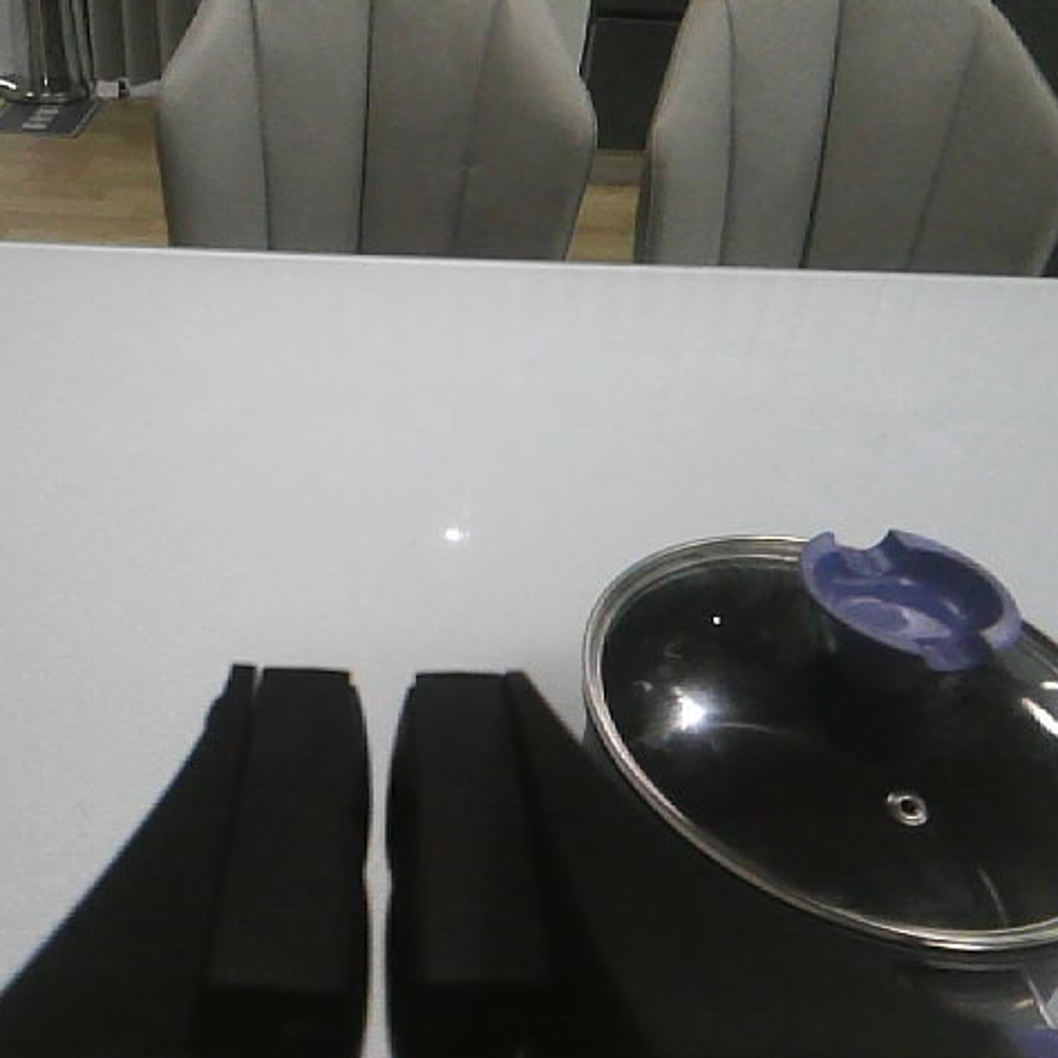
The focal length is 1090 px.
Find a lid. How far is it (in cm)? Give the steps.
Pixel: (851, 721)
Opposite edges: (841, 549), (841, 922)
Apparent size = 922 - 549 = 373 px
Physical size ≈ 11.3 cm
Depth = focal length * physical size / apparent size = 1090 * 11.3 / 373 = 33.0 cm
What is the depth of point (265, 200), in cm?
127.3
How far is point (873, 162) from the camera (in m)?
1.28
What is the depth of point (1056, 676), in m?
0.37
